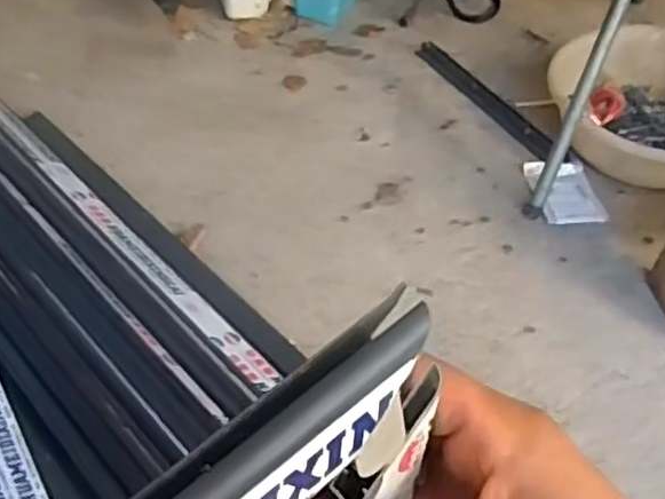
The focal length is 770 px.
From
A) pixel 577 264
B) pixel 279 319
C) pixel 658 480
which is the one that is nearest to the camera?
pixel 658 480

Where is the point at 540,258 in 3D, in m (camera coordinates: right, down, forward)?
(0.330, 0.013, 1.237)

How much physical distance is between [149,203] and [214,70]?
0.404m

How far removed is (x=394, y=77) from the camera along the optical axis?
5.093 feet

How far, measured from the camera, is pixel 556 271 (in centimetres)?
122.3

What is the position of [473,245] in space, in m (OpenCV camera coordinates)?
(0.228, -0.007, 1.258)

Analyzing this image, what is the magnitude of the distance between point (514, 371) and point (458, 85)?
26.49 inches

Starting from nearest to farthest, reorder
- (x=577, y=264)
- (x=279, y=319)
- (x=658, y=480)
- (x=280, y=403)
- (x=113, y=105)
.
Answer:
(x=280, y=403)
(x=658, y=480)
(x=279, y=319)
(x=577, y=264)
(x=113, y=105)

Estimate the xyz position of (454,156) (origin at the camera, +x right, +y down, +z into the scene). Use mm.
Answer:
(222, -170, 1404)

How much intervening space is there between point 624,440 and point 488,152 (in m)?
0.584

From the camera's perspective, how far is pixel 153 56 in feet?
5.064

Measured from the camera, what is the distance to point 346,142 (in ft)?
4.665

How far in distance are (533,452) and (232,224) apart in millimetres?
1037

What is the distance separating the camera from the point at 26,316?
986 mm

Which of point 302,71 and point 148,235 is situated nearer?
point 148,235

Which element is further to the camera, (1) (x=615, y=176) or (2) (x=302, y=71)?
(2) (x=302, y=71)

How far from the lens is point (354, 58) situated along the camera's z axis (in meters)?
1.587

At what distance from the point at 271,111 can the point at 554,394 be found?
74.2cm

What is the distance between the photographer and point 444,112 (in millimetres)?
1490

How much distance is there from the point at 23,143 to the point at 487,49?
3.160ft

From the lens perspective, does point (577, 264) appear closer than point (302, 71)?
Yes

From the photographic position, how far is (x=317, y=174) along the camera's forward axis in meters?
1.352

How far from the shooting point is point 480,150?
141.3 cm
